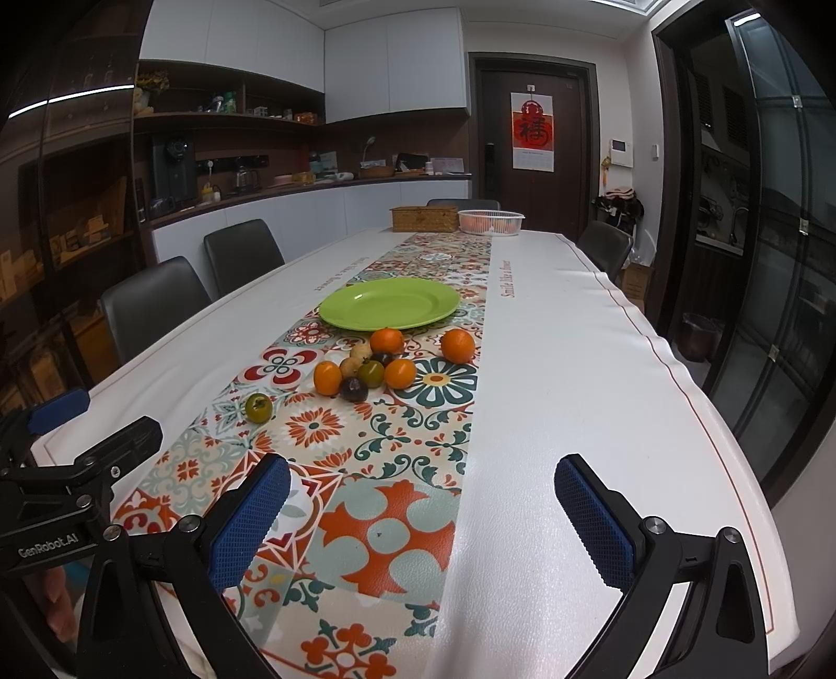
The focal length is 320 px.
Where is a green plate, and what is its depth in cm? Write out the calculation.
Pixel: (387, 303)
Edge pixels: (319, 309), (459, 298)
Size in the image = sqrt((459 - 319)**2 + (309 - 298)**2) = 140 px
True size ~ 22.1 cm
Depth = focal length * true size / size in the image = 320 * 22.1 / 140 = 50.5 cm
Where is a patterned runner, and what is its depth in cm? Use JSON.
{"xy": [340, 588], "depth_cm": 15.7}
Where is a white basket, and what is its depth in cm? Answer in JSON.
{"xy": [483, 222], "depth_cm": 108.8}
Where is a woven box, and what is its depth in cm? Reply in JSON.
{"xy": [437, 218], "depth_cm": 116.9}
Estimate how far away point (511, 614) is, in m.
0.138
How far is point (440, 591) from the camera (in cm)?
15.6
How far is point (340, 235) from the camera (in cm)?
213.5
